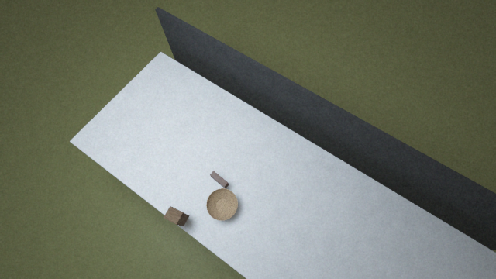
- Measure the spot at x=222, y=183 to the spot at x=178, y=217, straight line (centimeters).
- 21 cm
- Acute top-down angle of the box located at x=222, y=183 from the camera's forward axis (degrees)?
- 51°
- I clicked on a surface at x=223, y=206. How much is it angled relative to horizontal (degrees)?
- 1°
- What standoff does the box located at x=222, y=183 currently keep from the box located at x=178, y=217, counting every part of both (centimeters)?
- 17 cm
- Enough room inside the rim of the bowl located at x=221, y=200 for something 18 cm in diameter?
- no
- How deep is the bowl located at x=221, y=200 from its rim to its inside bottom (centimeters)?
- 4 cm
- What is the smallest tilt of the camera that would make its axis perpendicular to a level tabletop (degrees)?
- 22°
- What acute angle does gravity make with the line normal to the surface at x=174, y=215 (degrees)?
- 1°
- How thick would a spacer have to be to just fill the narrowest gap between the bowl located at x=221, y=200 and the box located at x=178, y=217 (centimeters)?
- 8 cm
